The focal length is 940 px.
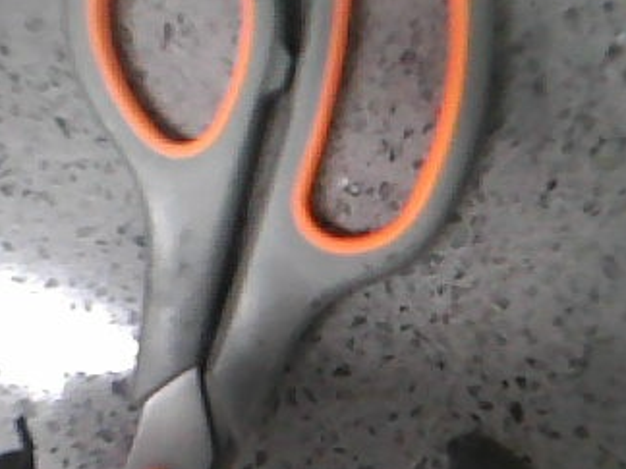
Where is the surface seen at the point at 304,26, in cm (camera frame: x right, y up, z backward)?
(-0.2, 3.7, -16.9)

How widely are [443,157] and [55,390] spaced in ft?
0.277

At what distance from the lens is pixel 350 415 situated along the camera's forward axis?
0.584ft

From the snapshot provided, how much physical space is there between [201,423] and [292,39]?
0.233ft

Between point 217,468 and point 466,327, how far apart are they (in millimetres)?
53

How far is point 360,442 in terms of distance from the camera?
7.01 inches

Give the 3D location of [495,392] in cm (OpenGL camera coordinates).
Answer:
(3.4, -3.0, -17.8)

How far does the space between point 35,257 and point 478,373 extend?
0.086 meters

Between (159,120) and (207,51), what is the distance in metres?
0.016

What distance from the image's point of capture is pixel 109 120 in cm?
16.7

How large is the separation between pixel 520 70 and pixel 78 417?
0.105 m

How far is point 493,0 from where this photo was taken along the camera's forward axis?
177 mm

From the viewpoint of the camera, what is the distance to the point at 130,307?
0.580ft

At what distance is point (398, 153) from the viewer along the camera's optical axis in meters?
0.177

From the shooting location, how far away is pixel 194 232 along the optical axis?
0.545 feet

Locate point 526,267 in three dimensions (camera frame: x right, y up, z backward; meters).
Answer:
(0.039, -0.006, -0.178)

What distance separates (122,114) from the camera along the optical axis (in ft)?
0.546

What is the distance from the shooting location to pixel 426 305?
0.178 metres
